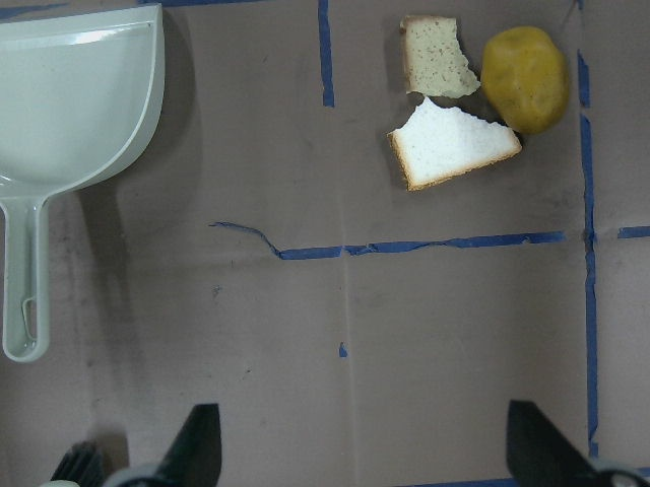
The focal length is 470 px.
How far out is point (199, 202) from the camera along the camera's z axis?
1.446 ft

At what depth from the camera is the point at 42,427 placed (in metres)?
0.455

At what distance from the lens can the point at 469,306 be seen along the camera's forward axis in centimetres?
44.8

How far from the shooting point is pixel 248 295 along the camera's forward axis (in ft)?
1.467

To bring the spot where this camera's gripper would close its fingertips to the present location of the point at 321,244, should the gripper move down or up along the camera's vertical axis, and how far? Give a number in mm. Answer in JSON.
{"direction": "up", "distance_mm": 57}

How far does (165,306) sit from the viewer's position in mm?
447

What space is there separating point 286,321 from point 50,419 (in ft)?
0.818

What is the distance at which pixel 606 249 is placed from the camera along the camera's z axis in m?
0.444

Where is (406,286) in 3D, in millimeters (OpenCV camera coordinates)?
(75, 41, 447)

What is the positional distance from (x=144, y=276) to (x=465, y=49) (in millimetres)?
364

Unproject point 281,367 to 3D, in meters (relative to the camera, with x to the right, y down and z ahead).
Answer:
(-0.043, 0.119, 0.452)

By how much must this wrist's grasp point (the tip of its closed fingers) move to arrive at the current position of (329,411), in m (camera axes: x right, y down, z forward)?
(-0.009, 0.104, 0.295)

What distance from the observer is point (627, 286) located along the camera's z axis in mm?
447

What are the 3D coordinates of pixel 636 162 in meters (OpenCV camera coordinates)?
(0.288, -0.075, 0.438)

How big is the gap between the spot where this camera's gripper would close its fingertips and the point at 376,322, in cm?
29.2

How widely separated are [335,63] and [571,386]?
14.91 inches

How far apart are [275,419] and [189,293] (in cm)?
14.7

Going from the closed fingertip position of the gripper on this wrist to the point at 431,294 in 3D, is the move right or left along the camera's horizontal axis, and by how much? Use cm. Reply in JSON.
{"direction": "right", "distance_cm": 8.7}

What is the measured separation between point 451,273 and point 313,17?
10.55 inches

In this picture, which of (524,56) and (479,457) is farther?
(479,457)

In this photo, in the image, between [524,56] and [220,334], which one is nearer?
[524,56]

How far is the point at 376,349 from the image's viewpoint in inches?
17.75

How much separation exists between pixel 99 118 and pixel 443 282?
35.4 cm

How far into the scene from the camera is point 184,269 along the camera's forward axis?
445mm
